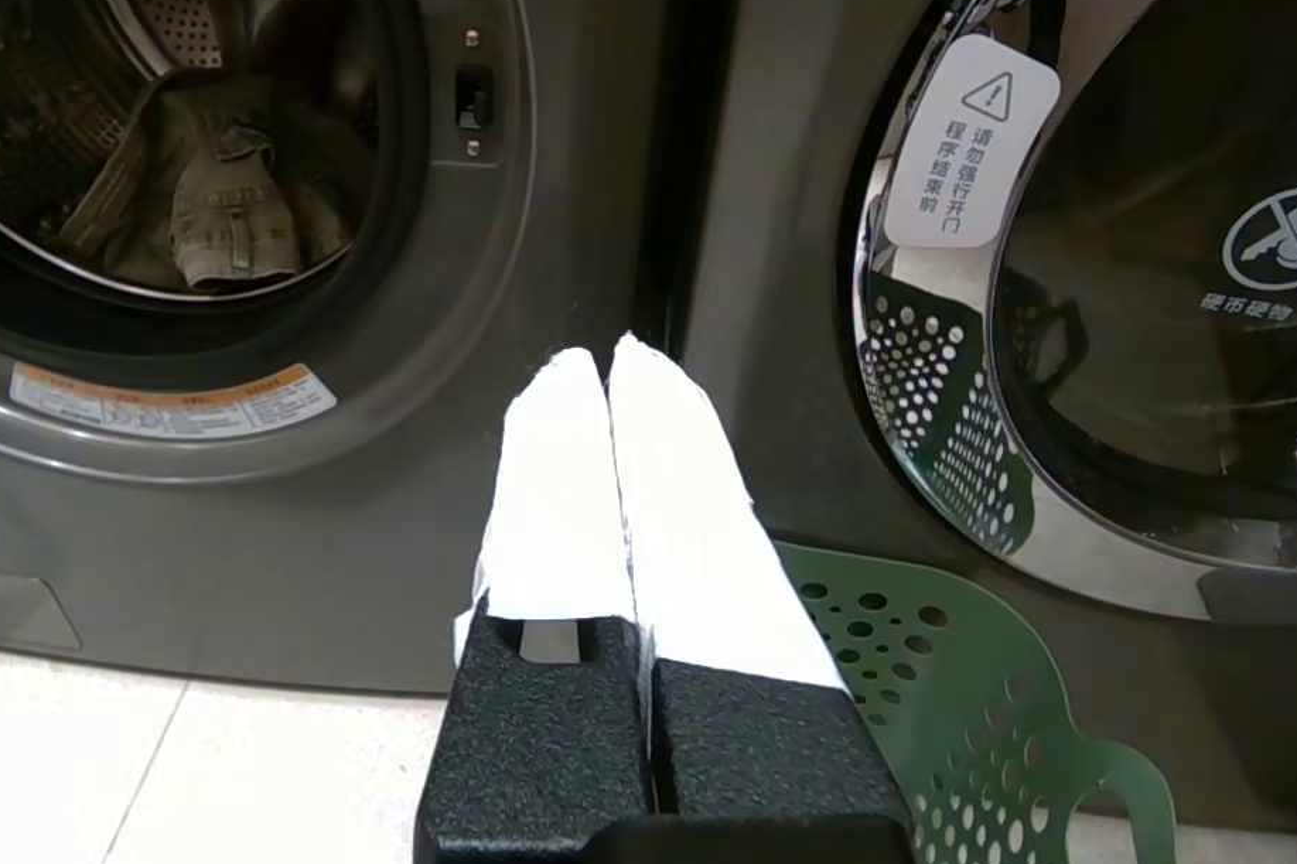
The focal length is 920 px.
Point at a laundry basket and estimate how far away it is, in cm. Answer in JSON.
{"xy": [944, 661], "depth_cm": 61.8}
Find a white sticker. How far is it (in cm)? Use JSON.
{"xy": [995, 88], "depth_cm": 38.8}
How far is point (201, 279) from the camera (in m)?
0.68
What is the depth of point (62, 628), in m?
0.81
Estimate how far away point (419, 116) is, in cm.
50.0
